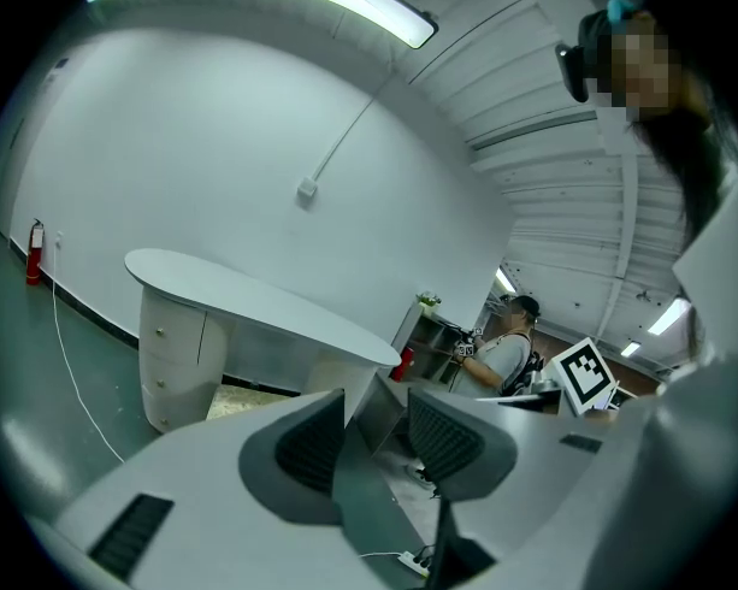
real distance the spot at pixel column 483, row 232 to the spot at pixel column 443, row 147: 89.3 cm
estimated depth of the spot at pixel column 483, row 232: 159.0 cm
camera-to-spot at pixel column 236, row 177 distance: 75.9 cm
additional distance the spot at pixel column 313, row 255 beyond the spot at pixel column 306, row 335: 47.3 cm
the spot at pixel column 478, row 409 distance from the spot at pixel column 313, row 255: 107.8 cm
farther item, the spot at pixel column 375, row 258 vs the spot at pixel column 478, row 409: The spot at pixel column 375, row 258
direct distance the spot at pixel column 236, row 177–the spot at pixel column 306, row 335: 93.8 cm
